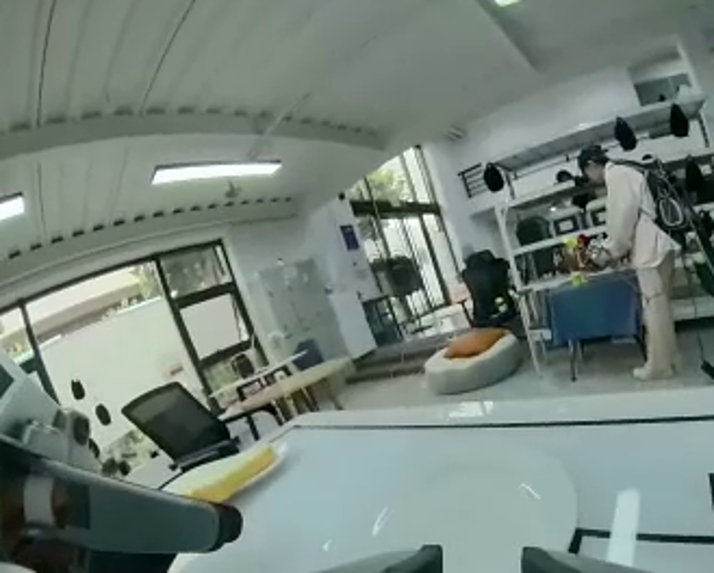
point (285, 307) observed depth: 4.50 meters
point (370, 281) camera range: 6.00 meters
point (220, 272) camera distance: 4.81 meters
